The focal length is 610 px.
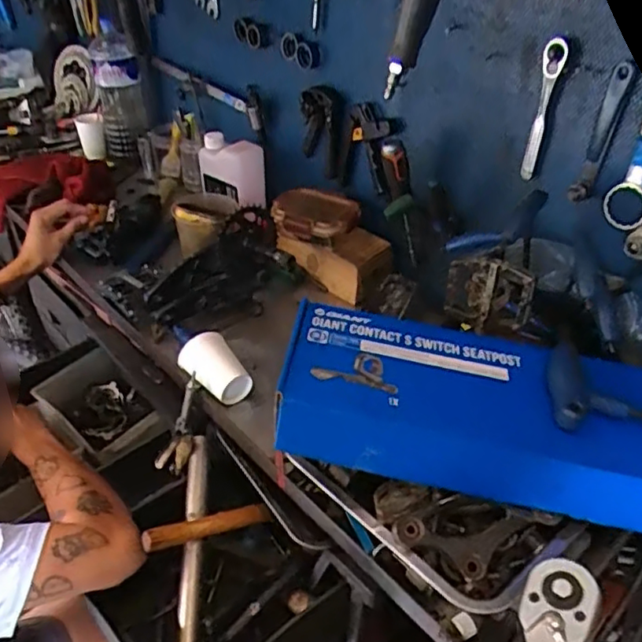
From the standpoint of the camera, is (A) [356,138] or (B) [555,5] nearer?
(B) [555,5]

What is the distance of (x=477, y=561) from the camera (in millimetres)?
557

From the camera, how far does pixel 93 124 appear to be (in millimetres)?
1312

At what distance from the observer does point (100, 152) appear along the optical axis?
139.9cm

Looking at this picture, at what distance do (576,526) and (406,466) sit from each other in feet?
0.572

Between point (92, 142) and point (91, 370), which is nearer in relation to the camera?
point (91, 370)

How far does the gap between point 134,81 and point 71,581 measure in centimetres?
96.5

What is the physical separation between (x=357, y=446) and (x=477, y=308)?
27.3cm

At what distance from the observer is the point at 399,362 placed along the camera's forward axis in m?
0.616

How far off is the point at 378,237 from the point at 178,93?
0.487 metres

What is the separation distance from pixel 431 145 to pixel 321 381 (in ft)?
1.601

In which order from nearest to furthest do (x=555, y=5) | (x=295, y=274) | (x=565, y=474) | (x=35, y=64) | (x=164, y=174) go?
(x=565, y=474), (x=555, y=5), (x=295, y=274), (x=164, y=174), (x=35, y=64)

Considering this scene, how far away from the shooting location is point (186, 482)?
2.926 feet

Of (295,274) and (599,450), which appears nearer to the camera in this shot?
(599,450)

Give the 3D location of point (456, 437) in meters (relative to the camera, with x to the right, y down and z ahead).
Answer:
(0.124, 0.106, 0.556)

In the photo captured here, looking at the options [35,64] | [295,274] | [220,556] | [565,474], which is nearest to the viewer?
[565,474]

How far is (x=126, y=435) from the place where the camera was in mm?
1009

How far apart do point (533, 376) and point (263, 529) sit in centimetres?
49.7

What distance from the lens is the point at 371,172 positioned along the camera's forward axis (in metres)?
0.972

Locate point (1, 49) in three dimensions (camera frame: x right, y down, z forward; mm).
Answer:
(-814, -691, 1558)

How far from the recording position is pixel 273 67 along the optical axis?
105.4cm

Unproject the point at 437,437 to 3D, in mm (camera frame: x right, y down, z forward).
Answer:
(107, 106, 559)

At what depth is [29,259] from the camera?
1.052m
